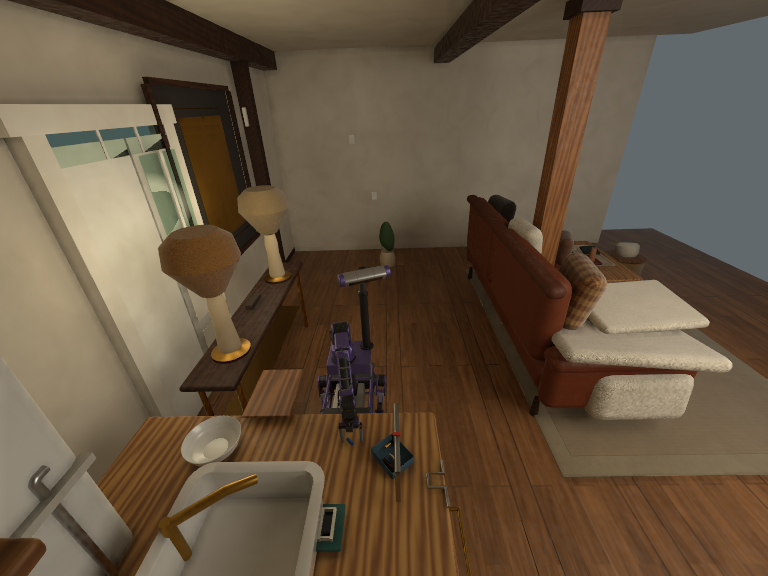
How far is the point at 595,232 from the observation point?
5910mm

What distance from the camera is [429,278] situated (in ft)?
16.412

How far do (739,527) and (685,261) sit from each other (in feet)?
14.708

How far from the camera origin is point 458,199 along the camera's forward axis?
18.567ft

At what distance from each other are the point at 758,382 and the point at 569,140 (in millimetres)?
2720

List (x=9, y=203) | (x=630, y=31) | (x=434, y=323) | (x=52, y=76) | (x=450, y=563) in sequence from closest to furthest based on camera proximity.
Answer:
(x=450, y=563), (x=9, y=203), (x=52, y=76), (x=434, y=323), (x=630, y=31)

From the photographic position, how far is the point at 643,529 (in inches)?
79.41

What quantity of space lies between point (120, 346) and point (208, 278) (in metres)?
0.803

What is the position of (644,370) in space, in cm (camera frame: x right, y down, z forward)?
(177.3, 56.1, 228.8)

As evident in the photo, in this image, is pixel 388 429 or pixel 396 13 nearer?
pixel 388 429

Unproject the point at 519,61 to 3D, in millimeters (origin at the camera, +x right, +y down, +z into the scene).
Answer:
(1905, -3185, 4728)

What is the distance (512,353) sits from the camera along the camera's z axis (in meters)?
3.432

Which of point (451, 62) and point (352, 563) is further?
point (451, 62)

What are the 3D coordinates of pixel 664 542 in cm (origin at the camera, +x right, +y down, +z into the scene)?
(163.0, 147.9, 195.5)

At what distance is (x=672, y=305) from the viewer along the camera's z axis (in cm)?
253.2

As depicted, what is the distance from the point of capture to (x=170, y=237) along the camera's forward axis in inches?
74.02

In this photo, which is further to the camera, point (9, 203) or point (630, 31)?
point (630, 31)

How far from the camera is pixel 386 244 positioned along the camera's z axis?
5202 mm

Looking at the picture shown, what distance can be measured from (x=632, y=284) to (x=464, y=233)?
3.380 m

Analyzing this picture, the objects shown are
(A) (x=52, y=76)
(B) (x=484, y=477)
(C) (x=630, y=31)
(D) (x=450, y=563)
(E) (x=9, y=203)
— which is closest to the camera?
(D) (x=450, y=563)

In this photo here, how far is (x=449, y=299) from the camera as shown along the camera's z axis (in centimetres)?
444.9

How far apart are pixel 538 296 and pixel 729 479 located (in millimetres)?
1743

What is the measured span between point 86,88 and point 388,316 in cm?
320.4
